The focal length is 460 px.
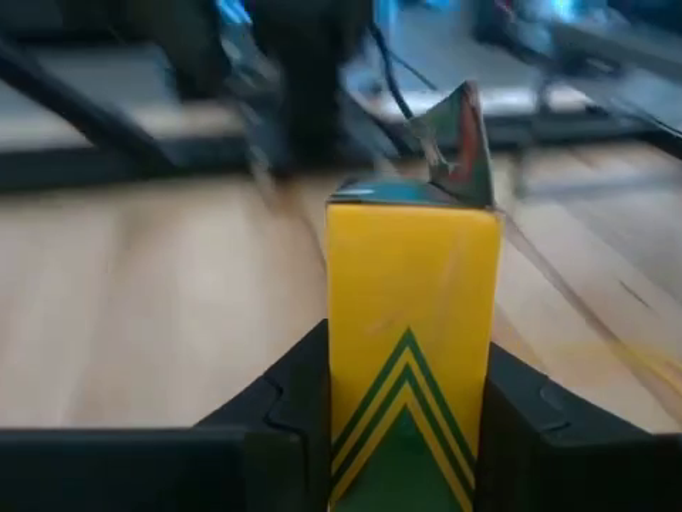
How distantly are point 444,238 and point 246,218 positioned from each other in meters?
0.299

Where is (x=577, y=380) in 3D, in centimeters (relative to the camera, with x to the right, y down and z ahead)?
(12.0, 6.3, 22.9)

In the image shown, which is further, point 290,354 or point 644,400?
point 644,400

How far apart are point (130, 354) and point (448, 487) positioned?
212 millimetres

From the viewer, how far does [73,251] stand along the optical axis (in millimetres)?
319

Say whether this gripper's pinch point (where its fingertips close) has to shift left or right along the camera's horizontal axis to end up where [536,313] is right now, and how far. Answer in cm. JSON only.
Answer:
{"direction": "right", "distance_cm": 10.3}

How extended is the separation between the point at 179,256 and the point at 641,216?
358 millimetres

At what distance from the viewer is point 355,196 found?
0.072 meters

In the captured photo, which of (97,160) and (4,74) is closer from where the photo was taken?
(4,74)

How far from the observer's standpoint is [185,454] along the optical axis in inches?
1.33

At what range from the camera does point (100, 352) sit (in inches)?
9.64

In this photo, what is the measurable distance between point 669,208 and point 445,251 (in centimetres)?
40.4

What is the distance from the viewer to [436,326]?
71 mm

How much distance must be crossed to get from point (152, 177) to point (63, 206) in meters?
0.071

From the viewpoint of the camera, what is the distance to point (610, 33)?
273 mm

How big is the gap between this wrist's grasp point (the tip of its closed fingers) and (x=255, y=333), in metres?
0.161

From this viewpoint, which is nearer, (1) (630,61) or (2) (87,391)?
(2) (87,391)

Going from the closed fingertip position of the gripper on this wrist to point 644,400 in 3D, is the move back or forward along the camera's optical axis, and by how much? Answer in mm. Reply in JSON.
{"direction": "forward", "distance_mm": 111}

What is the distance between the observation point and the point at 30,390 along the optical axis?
0.736 feet

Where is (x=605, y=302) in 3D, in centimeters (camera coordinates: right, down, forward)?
(16.4, 2.8, 27.8)

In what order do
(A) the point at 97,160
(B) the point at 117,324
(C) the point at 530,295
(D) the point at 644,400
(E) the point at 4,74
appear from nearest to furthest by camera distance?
1. (D) the point at 644,400
2. (B) the point at 117,324
3. (C) the point at 530,295
4. (E) the point at 4,74
5. (A) the point at 97,160

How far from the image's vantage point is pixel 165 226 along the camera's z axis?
1.128 feet

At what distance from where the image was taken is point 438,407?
0.236ft

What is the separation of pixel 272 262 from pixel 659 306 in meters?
0.246

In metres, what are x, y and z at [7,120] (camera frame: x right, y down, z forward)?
(-0.351, -0.143, 0.492)

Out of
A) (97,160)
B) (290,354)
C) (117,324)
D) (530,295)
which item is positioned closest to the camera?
(290,354)

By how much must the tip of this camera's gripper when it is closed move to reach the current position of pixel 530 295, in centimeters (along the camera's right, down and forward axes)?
(10.5, 0.5, 17.5)
